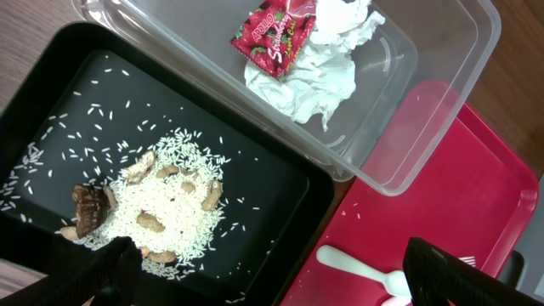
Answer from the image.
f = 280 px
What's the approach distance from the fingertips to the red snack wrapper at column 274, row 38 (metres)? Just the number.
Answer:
0.201
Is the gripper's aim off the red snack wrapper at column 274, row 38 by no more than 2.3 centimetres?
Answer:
No
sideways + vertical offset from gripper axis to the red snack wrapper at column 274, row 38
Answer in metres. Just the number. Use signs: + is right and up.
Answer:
(0.002, 0.056)
